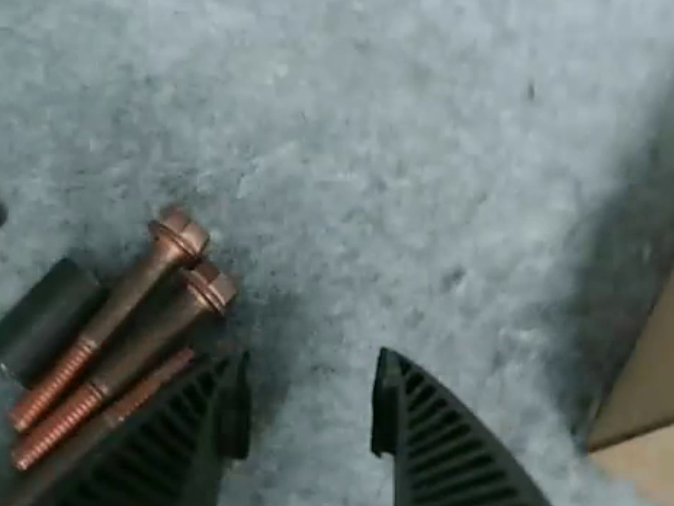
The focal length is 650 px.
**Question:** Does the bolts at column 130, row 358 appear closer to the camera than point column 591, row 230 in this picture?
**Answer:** Yes.

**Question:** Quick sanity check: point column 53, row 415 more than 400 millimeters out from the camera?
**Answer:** No.

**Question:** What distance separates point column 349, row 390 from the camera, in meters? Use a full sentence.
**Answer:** Relative to the camera, point column 349, row 390 sits at a depth of 0.182 meters.

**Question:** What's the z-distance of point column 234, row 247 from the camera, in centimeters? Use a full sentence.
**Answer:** The camera sees point column 234, row 247 at a depth of 19.8 centimeters.

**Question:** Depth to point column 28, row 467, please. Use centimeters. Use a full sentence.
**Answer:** Point column 28, row 467 appears at a camera distance of 16.4 centimeters.

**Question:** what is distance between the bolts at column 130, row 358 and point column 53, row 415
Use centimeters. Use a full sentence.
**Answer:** The distance of the bolts at column 130, row 358 from point column 53, row 415 is about 2.4 centimeters.

